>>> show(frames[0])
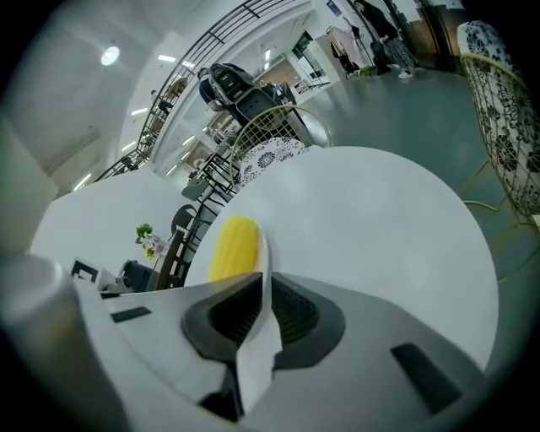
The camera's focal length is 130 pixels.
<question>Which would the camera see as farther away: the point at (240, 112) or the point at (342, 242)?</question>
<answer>The point at (240, 112).</answer>
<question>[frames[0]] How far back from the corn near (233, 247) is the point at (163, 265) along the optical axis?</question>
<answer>0.568 metres.</answer>
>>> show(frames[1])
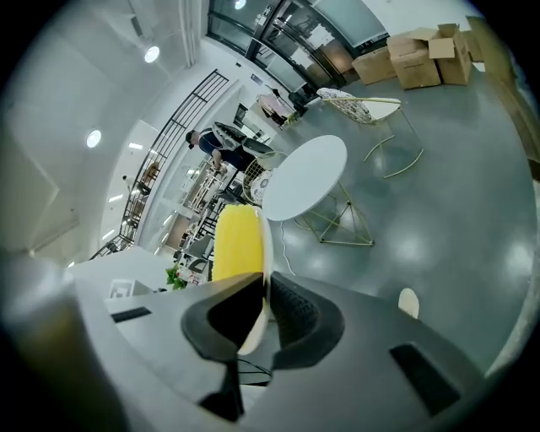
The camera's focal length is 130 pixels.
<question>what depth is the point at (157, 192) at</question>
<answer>3.600 metres.</answer>
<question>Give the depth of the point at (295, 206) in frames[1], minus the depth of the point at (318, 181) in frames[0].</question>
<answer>0.311 metres.</answer>
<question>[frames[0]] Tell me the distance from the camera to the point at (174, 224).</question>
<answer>1.769 metres.</answer>
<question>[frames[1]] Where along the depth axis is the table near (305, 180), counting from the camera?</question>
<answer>0.518 metres.</answer>
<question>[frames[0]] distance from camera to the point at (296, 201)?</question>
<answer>0.183 metres.</answer>
